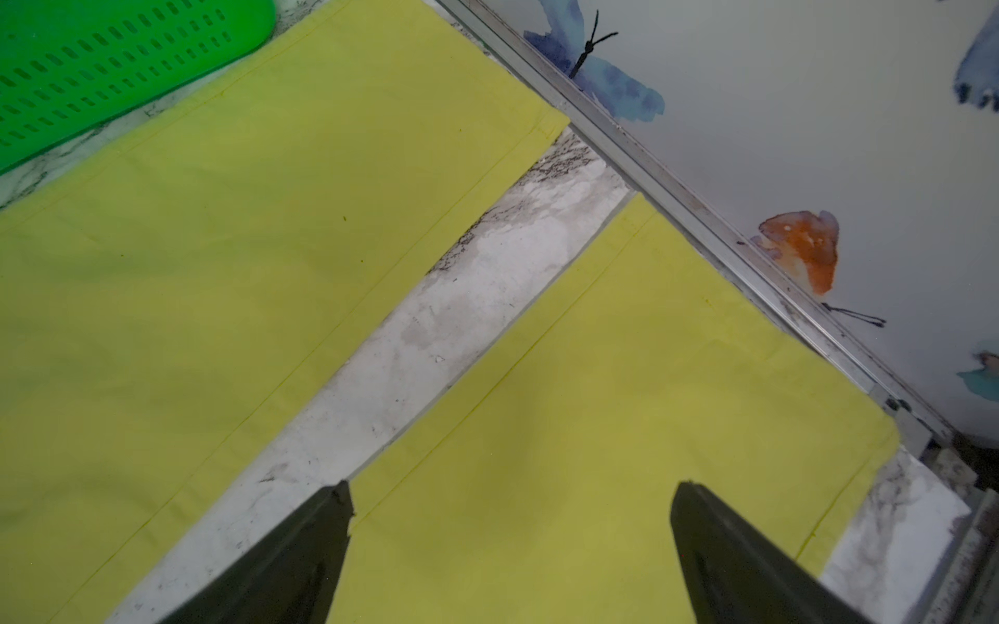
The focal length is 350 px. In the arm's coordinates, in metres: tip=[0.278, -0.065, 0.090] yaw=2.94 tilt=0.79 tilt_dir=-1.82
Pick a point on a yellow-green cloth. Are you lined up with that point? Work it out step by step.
Yellow-green cloth: pixel (643, 386)
Going straight down, the gripper lands at: (492, 476)
Offset right in the picture ≈ 0.080 m
Offset up in the picture ≈ 0.042 m
Picture right, in the arm's axes = (cos(yaw), sin(yaw)) = (cos(2.94), sin(2.94)) = (-0.980, 0.200)
Picture up, in the arm's axes = (-sin(yaw), cos(yaw)) = (-0.200, -0.980)
Move = offset right * picture right + offset up * picture up = 0.080 * (-0.980, 0.200) + 0.042 * (-0.200, -0.980) = (-0.087, -0.025) m
Target = tip + move = (0.278, -0.065) + (-0.087, -0.025) = (0.191, -0.090) m
Length of the move = sqrt((-0.087)^2 + (-0.025)^2) = 0.091 m
Lined up (within 0.02 m)? 0.091 >= 0.02, so no
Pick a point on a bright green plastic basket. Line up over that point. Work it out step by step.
Bright green plastic basket: pixel (91, 57)
Going straight down, the gripper lands at: (492, 476)
Offset right in the picture ≈ -0.214 m
Offset up in the picture ≈ 0.190 m
Picture right, in the arm's axes = (cos(yaw), sin(yaw)) = (cos(2.94), sin(2.94)) = (-0.980, 0.200)
Picture up, in the arm's axes = (-sin(yaw), cos(yaw)) = (-0.200, -0.980)
Move = offset right * picture right + offset up * picture up = -0.214 * (-0.980, 0.200) + 0.190 * (-0.200, -0.980) = (0.172, -0.229) m
Target = tip + move = (0.278, -0.065) + (0.172, -0.229) = (0.450, -0.294) m
Length of the move = sqrt(0.172^2 + (-0.229)^2) = 0.286 m
Lined up before the move (within 0.02 m)? 0.286 >= 0.02, so no
